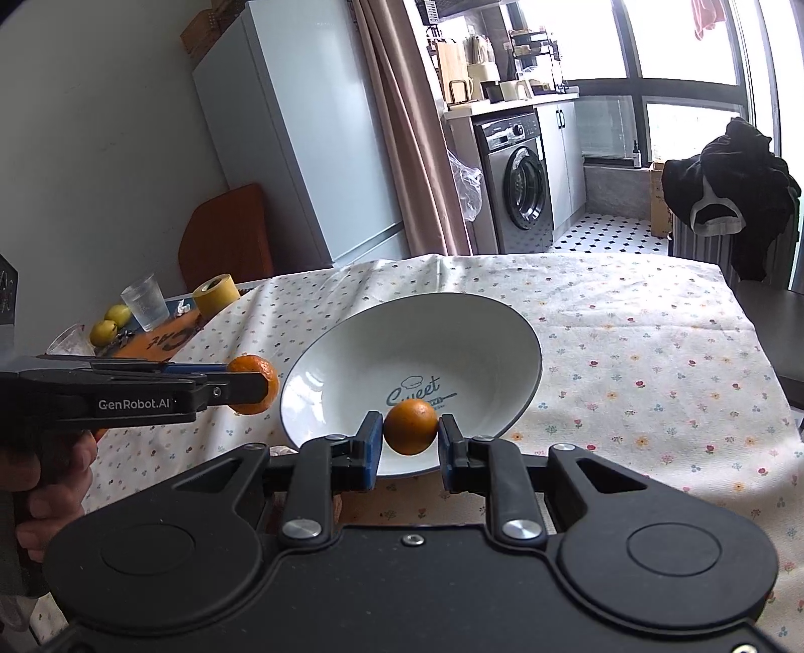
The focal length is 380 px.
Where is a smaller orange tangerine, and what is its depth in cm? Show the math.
Position in the image: (411, 426)
Edges: (408, 455), (413, 398)
Size in the image = √((413 - 408)² + (455 - 398)²) = 57 px
Physical size ≈ 2.2 cm
Distance from the camera = focal length · physical size / size in the image = 380 · 2.2 / 57 = 14.7 cm
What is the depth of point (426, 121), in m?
1.17
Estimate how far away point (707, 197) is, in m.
0.76
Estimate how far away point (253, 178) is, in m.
1.12
